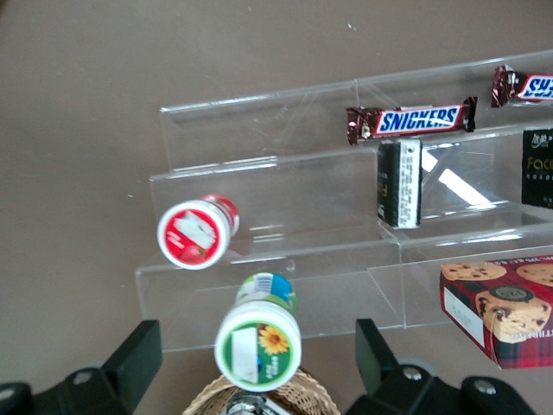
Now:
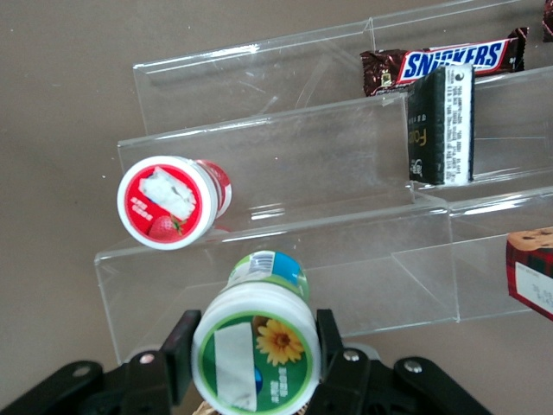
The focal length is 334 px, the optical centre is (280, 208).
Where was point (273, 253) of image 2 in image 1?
[271, 275]
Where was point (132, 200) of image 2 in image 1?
[169, 233]
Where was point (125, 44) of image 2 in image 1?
[153, 88]
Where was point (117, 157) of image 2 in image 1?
[144, 183]
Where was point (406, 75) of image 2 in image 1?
[381, 129]
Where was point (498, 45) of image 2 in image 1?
[454, 109]
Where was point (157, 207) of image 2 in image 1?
[187, 239]
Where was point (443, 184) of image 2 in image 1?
[398, 227]
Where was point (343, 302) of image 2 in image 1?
[320, 310]
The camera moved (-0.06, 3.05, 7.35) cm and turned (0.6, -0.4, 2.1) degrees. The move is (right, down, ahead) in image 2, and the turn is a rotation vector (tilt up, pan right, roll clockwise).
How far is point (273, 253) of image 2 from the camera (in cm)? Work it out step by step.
Match in image 1: (271, 275)
Lens distortion: small
Corrected for the turn = (271, 275) rotated by (-0.6, 0.4, -2.1) degrees = (276, 279)
Parallax in y = 279 - 253 = 26 px
Pixels from centre = 279 - 208 = 71 px
Depth = (focal length * move down - pixels from centre * move ahead) / parallax = (334 * 3.05 - 71 * 7.35) / 26 = (1018.7 - 521.85) / 26 = 496.85 / 26 = 19.1 cm
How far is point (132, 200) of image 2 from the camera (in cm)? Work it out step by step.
Match in image 1: (169, 233)
Lens distortion: small
Corrected for the turn = (169, 233) rotated by (-0.6, 0.4, -2.1) degrees = (173, 240)
Parallax in x = 173 - 132 = 41 px
Pixels from centre = 173 - 280 = -107 px
Depth = (focal length * move right - pixels from centre * move ahead) / parallax = (334 * (-0.06) - (-107) * 7.35) / 41 = (-20.04 - (-786.45)) / 41 = 766.41 / 41 = 18.7 cm
